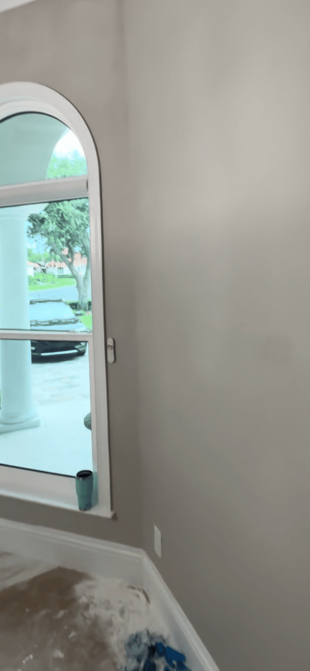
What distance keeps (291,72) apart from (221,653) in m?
1.49

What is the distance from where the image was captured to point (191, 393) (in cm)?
161

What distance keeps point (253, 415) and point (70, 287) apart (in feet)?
4.34

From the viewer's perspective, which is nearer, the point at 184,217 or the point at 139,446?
the point at 184,217

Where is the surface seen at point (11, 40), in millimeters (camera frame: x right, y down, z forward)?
(-668, -1361, 2269)

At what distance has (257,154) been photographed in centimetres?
111

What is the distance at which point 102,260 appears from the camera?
217cm

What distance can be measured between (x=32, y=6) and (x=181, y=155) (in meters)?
1.32

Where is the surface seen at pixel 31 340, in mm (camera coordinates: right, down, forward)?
(-590, 19, 2560)

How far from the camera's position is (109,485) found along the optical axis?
2.30 metres

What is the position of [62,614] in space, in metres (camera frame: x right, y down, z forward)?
(-0.34, 1.02, 2.16)

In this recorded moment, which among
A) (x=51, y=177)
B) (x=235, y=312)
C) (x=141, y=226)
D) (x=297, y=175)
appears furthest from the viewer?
(x=51, y=177)

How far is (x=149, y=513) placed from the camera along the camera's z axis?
2.15 meters

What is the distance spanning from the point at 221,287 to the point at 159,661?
1254 mm

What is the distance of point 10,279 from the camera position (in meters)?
2.60

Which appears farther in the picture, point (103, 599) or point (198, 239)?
point (103, 599)

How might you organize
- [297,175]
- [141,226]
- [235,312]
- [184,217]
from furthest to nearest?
[141,226] → [184,217] → [235,312] → [297,175]

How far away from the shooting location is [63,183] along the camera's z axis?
7.33 ft

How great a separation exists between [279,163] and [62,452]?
74.0 inches

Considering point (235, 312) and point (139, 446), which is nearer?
point (235, 312)

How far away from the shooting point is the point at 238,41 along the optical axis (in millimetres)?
1127

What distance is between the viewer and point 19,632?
209 cm

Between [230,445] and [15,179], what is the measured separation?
1.73 m
